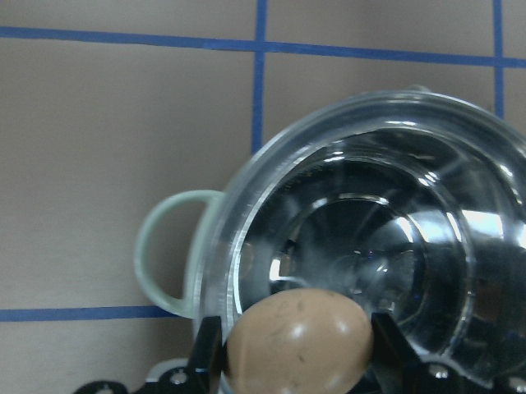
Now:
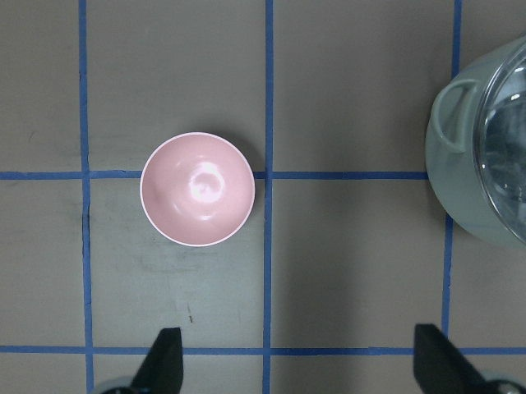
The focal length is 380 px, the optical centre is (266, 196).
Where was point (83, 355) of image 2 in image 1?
out of view
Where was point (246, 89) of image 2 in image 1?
out of view
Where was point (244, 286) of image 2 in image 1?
out of view
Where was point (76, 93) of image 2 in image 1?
out of view
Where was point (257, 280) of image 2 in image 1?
out of view
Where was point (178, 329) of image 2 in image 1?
on the gripper
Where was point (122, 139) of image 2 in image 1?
out of view
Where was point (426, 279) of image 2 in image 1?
out of view
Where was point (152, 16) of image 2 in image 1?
out of view
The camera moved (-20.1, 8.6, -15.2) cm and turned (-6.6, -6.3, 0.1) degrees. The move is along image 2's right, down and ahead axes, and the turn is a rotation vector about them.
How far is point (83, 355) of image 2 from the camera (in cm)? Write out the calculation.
Match in image 1: out of view, so can't triangulate
Depth by eye ≈ 51.4 cm
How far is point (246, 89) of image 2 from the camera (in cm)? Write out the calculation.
Match in image 1: out of view, so can't triangulate
Depth by eye ≈ 49.2 cm
